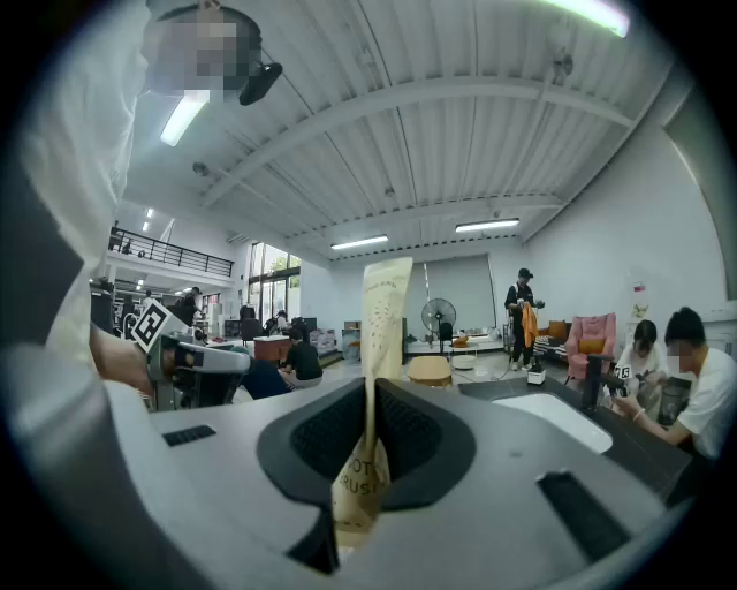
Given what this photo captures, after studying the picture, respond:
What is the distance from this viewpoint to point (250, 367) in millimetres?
176

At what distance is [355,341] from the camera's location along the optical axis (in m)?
4.213

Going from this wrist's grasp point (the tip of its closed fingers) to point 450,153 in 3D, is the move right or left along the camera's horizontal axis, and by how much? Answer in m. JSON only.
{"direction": "right", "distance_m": 0.999}

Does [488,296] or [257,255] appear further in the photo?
[257,255]

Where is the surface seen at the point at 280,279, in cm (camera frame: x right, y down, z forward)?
(-286.6, -33.3, 523.9)

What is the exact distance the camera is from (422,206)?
8.948 feet

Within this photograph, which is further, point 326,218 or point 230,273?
point 230,273

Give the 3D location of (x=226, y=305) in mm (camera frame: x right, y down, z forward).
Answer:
(-5671, 650, 5711)

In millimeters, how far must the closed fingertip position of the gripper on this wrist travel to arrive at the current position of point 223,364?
171

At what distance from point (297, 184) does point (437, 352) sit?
14.367 ft

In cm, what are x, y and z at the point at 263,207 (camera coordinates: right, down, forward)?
(-177.9, -138.0, 248.5)

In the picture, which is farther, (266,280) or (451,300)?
(266,280)

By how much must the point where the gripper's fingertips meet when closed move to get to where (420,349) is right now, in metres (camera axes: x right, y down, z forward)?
(1.305, 1.436, 3.931)

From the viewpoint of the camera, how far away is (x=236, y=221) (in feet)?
8.248

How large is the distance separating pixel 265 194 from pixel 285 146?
3.751ft

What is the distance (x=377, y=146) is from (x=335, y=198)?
1101 mm

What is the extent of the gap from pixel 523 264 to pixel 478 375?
3199mm

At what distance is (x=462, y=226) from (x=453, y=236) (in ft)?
4.622

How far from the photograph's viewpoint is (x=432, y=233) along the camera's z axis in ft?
12.536

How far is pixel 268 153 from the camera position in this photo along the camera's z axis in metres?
1.331

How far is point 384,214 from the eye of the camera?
2.951 meters

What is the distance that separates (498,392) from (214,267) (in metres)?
7.814

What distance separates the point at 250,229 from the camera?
110.43 inches

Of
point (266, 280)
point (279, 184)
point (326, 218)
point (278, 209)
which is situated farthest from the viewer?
point (266, 280)

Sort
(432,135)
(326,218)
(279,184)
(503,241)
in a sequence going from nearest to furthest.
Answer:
(432,135) < (279,184) < (326,218) < (503,241)

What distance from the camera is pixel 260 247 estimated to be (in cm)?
556.0

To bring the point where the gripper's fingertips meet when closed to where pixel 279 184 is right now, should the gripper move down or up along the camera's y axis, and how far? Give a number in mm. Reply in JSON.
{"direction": "up", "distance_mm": 1513}
